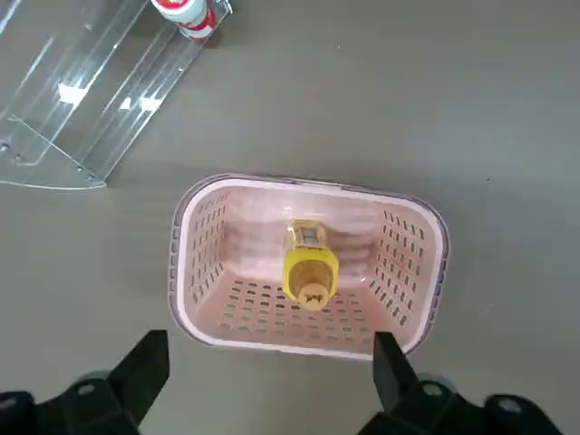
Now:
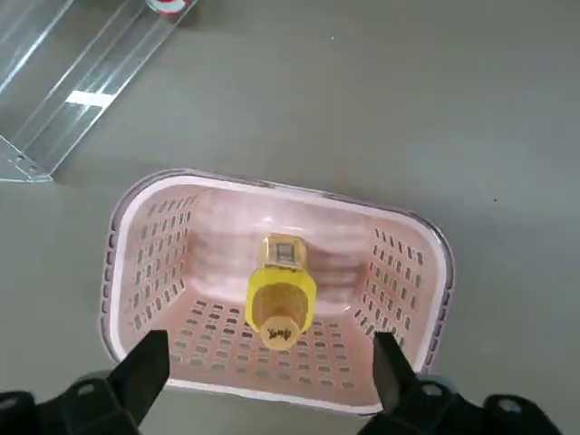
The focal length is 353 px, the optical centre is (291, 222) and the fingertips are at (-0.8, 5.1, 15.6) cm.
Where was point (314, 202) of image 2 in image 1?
[332, 193]
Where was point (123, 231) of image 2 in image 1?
[184, 227]
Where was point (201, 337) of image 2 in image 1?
[243, 309]
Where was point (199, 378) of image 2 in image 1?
[247, 339]
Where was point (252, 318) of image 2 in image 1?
[289, 288]
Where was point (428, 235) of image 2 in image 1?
[427, 215]
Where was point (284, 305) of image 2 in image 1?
[315, 276]
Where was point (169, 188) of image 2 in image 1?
[216, 190]
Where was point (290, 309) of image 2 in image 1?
[320, 279]
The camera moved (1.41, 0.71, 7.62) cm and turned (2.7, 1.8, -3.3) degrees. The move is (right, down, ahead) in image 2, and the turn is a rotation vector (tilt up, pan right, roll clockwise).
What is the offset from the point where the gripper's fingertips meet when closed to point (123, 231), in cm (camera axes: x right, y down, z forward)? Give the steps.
Same point in image 1: (184, 227)
Lens distortion: small
Without the rotation = (184, 227) rotated by (-2.7, -1.8, 3.3) degrees = (171, 237)
Disparity in x = 171 - 123 = 48 px
Pixels from centre = 171 - 291 = -120 px
Depth = (focal length · move right - pixels from centre · move ahead) / disparity = (353 · 1.41 - (-120) · 7.62) / 48 = (497.73 - (-914.4)) / 48 = 1412.13 / 48 = 29.4 cm
Right of the camera = (x - centre x) · depth / focal length = (123 - 291) · 29.4 / 353 = -14.0 cm
Down from the camera = (y - centre y) · depth / focal length = (231 - 222) · 29.4 / 353 = 0.7 cm
From the fingertips = (right, down, depth) - fingertips = (-14.0, 0.7, 29.4) - (-0.8, 5.1, 15.6) = (-13.2, -4.4, 13.8) cm
Is that point where the fingertips would close? no
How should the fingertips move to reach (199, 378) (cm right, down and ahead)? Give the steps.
Same point in image 1: (247, 339)
Lens distortion: small
Without the rotation = (247, 339) rotated by (-2.7, -1.8, 3.3) degrees = (228, 355)
Disparity in x = 228 - 199 = 29 px
Pixels from centre = 228 - 291 = -63 px
Depth = (focal length · move right - pixels from centre · move ahead) / disparity = (353 · 1.41 - (-63) · 7.62) / 29 = (497.73 - (-480.06)) / 29 = 977.79 / 29 = 33.7 cm
Right of the camera = (x - centre x) · depth / focal length = (199 - 291) · 33.7 / 353 = -8.8 cm
Down from the camera = (y - centre y) · depth / focal length = (378 - 222) · 33.7 / 353 = 14.9 cm
From the fingertips = (right, down, depth) - fingertips = (-8.8, 14.9, 33.7) - (-0.8, 5.1, 15.6) = (-8.0, 9.8, 18.1) cm
Is that point where the fingertips would close? no
